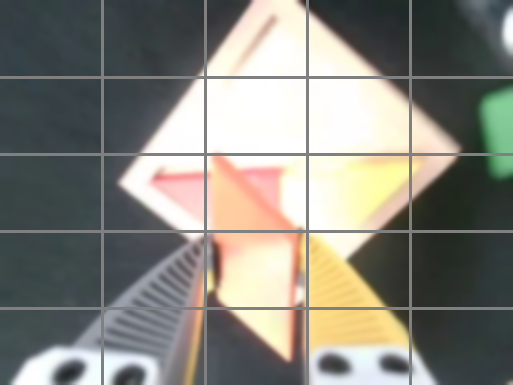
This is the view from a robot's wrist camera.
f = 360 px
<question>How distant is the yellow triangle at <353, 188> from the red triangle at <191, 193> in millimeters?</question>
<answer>Approx. 84mm</answer>
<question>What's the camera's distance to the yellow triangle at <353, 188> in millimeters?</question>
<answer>Approx. 186mm</answer>
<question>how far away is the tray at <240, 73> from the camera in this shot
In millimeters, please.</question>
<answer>Approx. 174mm</answer>
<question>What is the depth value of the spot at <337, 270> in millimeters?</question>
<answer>Approx. 108mm</answer>
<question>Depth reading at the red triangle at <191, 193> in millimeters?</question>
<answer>Approx. 193mm</answer>
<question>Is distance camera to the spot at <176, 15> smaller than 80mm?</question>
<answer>Nope</answer>
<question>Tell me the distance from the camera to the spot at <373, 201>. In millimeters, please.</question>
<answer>Approx. 188mm</answer>
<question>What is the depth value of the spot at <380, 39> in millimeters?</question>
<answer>Approx. 169mm</answer>
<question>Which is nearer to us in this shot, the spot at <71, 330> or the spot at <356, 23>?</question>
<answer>The spot at <356, 23></answer>
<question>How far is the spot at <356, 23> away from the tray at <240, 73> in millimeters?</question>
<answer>Approx. 58mm</answer>
